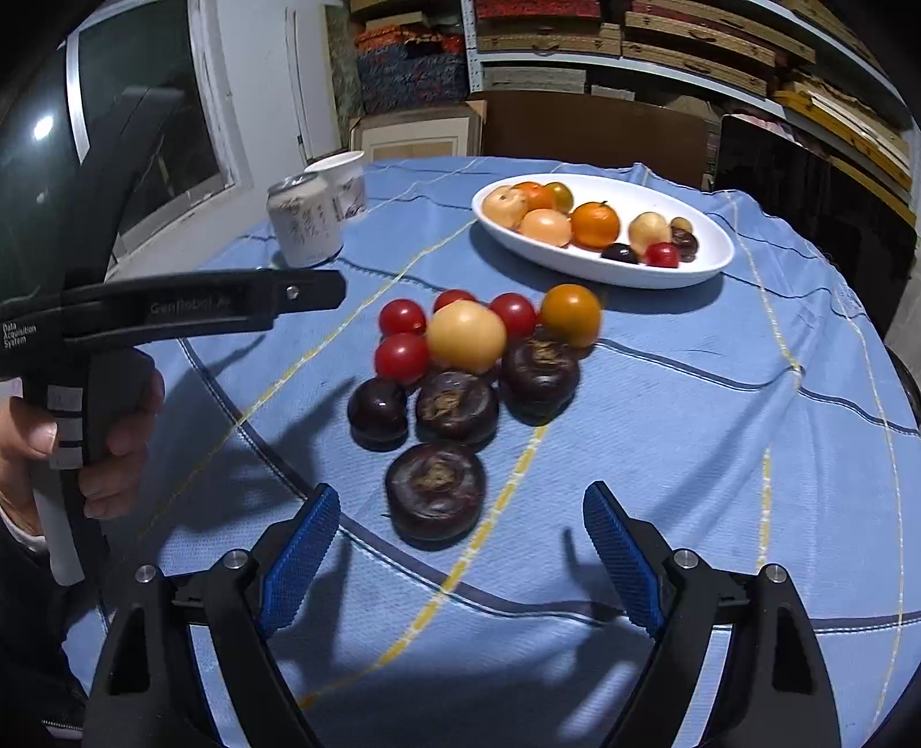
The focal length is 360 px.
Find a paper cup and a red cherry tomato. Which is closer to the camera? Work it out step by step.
Paper cup: pixel (343, 170), depth ≈ 32.4 cm
Red cherry tomato: pixel (401, 359), depth ≈ 18.2 cm
Compare the depths: 18.2 < 32.4
Answer: red cherry tomato
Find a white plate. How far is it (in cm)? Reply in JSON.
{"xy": [628, 198], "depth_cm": 34.8}
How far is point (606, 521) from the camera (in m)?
0.093
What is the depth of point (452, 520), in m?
0.127
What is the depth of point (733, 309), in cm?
22.8
